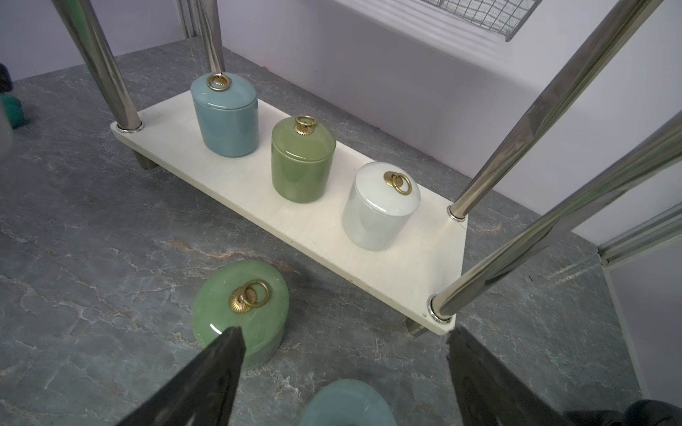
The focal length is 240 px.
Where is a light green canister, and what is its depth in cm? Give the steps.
Pixel: (304, 142)
Edge pixels: (271, 158), (332, 159)
Apparent span = sqrt((332 - 271)^2 + (159 - 158)^2) = 61 px
Actual span: about 7.0 cm
Distance = focal length * actual span / apparent span = 240 * 7.0 / 61 = 27.5 cm
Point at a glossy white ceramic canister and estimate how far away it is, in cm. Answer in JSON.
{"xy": [384, 197], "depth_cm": 24.5}
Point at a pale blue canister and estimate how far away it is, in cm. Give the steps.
Pixel: (223, 95)
Edge pixels: (198, 121), (257, 106)
Apparent span = sqrt((257 - 198)^2 + (121 - 106)^2) = 61 px
Actual span: about 7.4 cm
Distance = focal length * actual span / apparent span = 240 * 7.4 / 61 = 29.1 cm
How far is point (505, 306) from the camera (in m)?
0.38
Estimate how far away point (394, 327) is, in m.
0.32
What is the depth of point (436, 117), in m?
0.53
